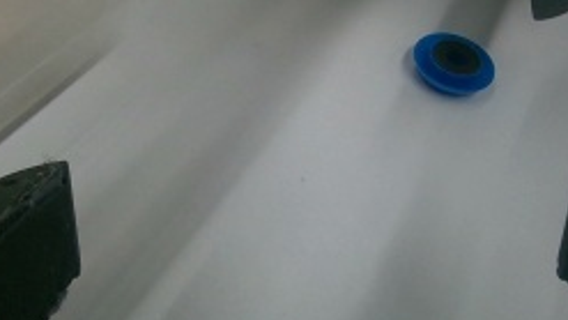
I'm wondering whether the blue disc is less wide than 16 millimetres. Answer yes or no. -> No
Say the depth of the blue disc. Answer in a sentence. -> In camera coordinates, the blue disc has a depth of 175 millimetres.
